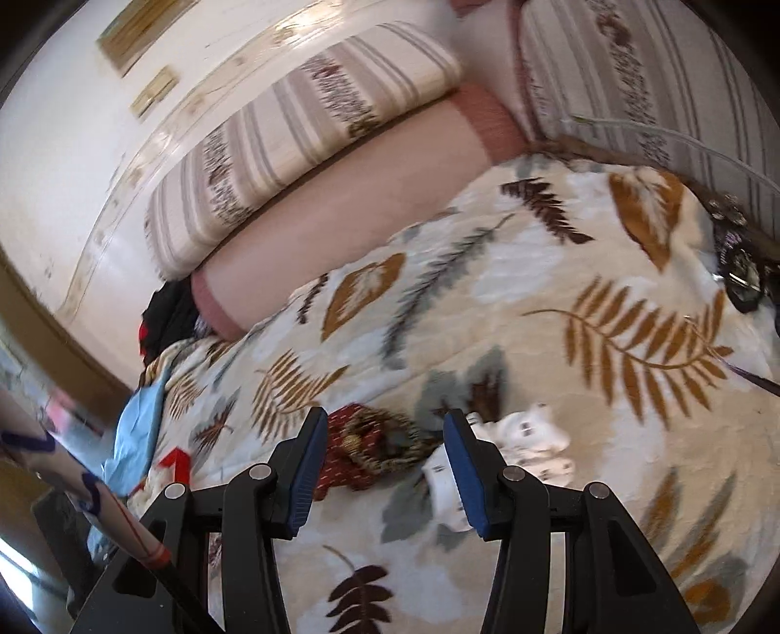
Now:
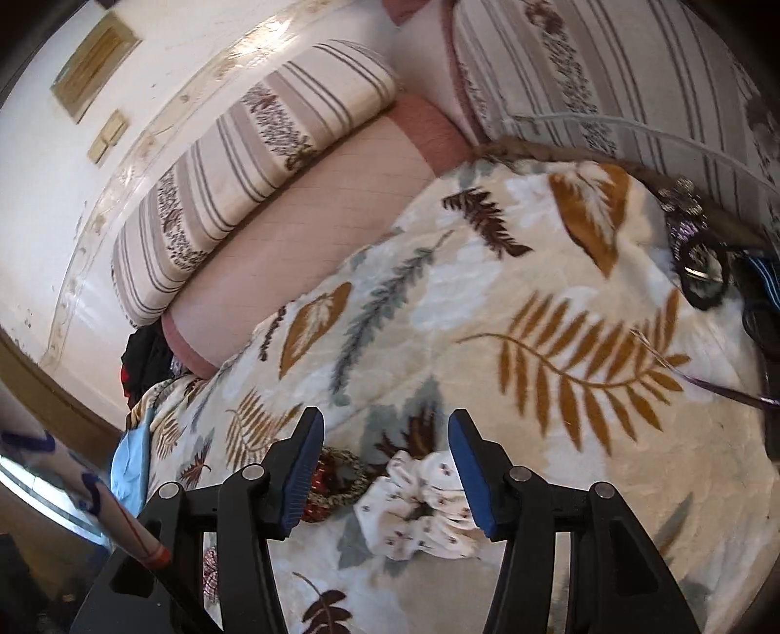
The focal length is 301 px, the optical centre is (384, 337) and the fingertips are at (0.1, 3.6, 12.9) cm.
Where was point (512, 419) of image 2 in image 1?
[579, 390]
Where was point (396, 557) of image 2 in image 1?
[459, 527]
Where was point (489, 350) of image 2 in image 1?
[555, 325]
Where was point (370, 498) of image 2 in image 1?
[438, 460]
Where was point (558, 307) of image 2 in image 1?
[619, 292]
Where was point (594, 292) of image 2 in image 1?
[651, 283]
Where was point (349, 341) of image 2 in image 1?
[404, 308]
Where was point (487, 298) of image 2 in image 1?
[551, 278]
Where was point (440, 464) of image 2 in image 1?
[521, 424]
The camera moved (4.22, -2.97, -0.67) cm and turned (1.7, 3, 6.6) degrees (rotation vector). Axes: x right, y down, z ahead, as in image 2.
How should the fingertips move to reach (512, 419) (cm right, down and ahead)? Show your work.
Same point in image 1: (579, 390)
Lens distortion: too large to triangulate
Depth by eye ≈ 18.9 cm
Right of the camera ≈ 8.8 cm
Down from the camera ≈ 5.7 cm
From the fingertips = (right, down, depth) - fingertips = (8.8, 5.7, 18.9) - (0.1, 3.6, 12.9) = (8.7, 2.1, 6.0) cm
Between the fingers? no
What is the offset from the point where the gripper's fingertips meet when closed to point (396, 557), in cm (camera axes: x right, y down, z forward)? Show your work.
Same point in image 1: (459, 527)
Lens distortion: too large to triangulate
Depth by eye ≈ 15.7 cm
Right of the camera ≈ 0.8 cm
Down from the camera ≈ 14.3 cm
From the fingertips = (right, down, depth) - fingertips = (0.8, 14.3, 15.7) - (0.1, 3.6, 12.9) = (0.7, 10.7, 2.8) cm
Between the fingers? no
